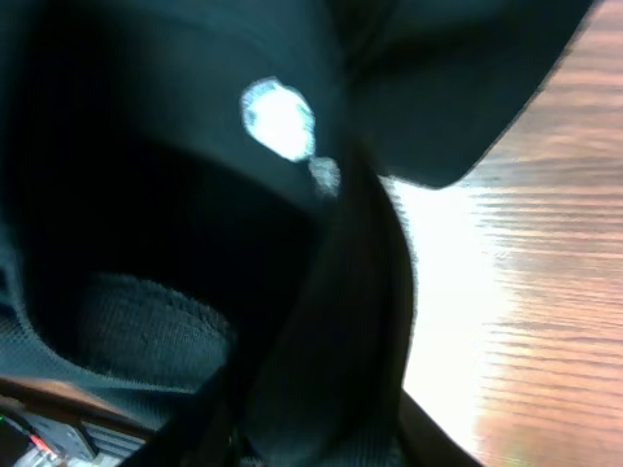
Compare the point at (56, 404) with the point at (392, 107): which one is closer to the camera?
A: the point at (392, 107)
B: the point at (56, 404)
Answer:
A
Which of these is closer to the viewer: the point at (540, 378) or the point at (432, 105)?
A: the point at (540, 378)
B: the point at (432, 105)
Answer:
B
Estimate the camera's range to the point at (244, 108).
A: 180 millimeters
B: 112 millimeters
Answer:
A
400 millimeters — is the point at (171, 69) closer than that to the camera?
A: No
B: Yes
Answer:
B
